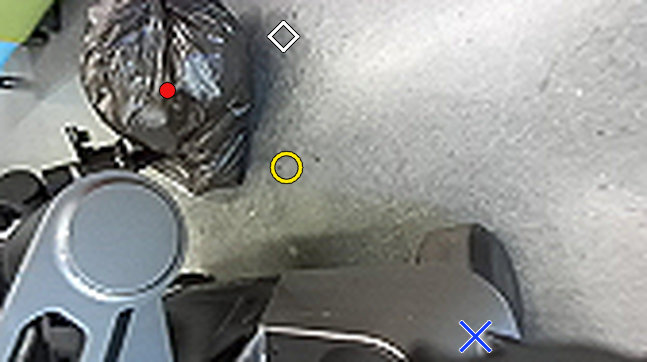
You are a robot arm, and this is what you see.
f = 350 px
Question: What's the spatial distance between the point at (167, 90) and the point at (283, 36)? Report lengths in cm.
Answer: 21.0

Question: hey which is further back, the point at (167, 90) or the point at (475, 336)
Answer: point at (167, 90)

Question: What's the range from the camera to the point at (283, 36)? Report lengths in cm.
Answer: 57.8

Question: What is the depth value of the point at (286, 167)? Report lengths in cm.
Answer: 60.4

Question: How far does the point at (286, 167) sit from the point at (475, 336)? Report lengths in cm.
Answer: 42.4

